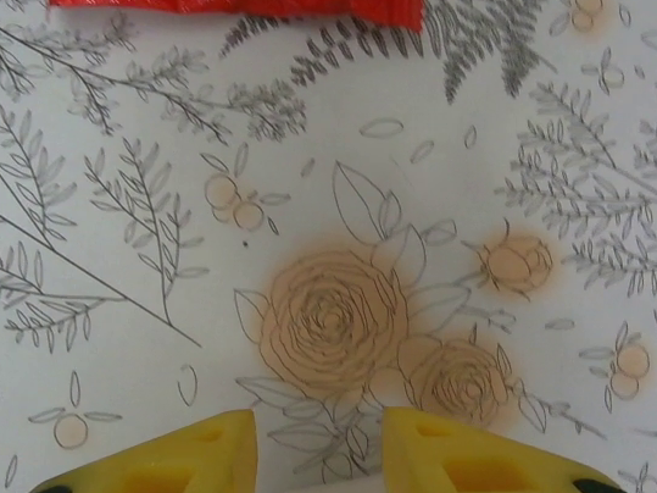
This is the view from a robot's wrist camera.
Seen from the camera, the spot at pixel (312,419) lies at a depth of 133 millimeters.
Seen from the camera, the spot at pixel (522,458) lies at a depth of 70 millimeters.
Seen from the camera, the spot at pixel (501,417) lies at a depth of 138 millimeters.
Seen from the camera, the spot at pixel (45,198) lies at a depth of 130 millimeters.
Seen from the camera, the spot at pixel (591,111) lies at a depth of 146 millimeters.
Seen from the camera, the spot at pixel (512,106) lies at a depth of 144 millimeters.
